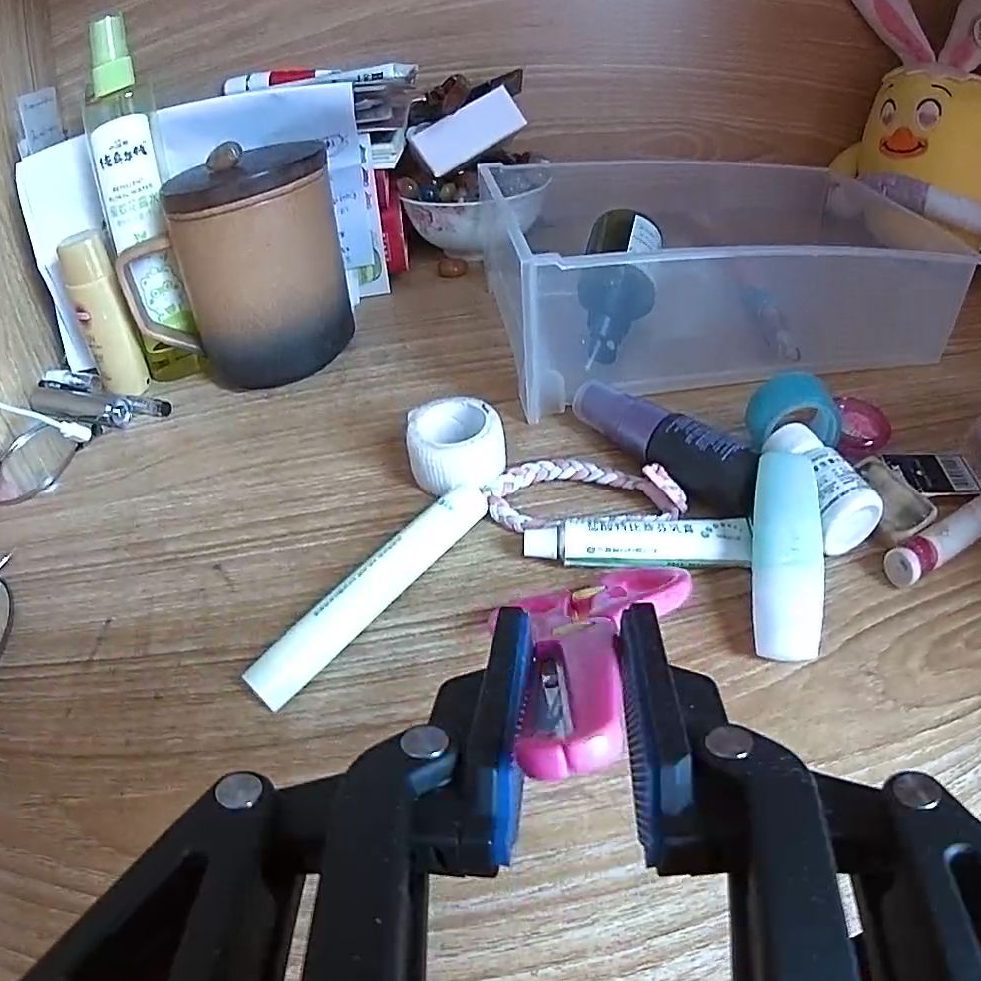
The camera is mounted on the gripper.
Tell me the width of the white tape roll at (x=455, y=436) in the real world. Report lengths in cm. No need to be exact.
Maybe 4 centimeters.
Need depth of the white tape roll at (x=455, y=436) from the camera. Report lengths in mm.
Around 242 millimeters.
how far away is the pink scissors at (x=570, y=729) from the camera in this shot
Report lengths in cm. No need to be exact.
Roughly 10 centimeters from the viewpoint.
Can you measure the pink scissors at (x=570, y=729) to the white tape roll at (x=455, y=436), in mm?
The distance is about 158 millimeters.
